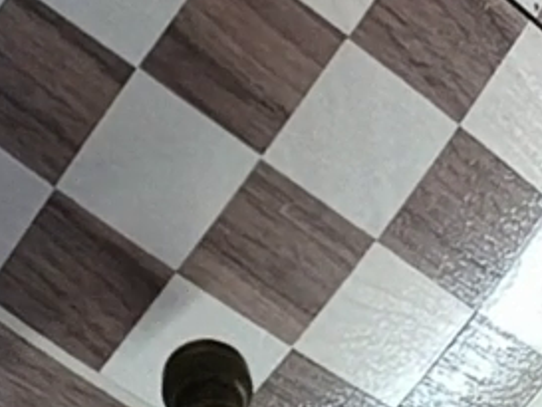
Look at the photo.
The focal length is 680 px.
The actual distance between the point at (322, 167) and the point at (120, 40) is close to 4.8cm.
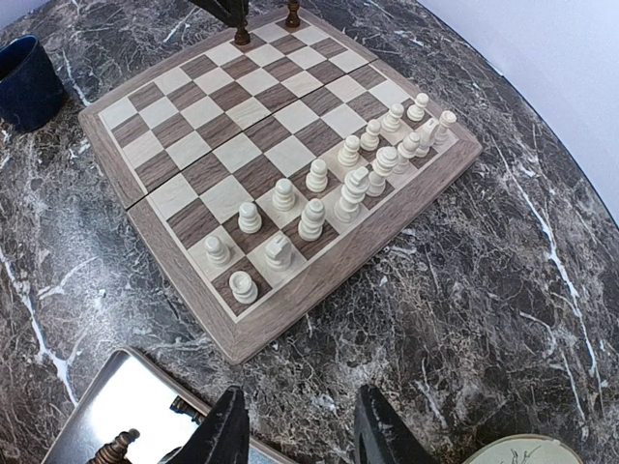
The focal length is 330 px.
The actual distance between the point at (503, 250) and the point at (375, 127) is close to 16.4cm.
